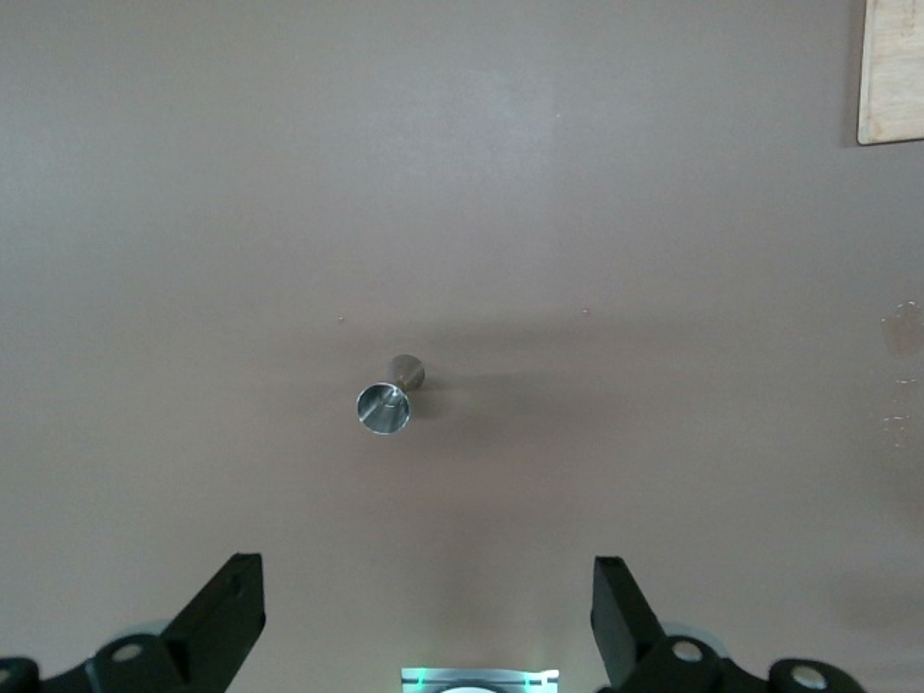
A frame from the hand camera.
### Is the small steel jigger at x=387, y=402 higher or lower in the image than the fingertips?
Higher.

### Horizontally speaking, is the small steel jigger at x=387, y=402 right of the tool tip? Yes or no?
no

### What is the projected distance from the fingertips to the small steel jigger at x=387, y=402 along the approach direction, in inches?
Roughly 13.1 in.

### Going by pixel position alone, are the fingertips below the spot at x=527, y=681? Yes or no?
No.

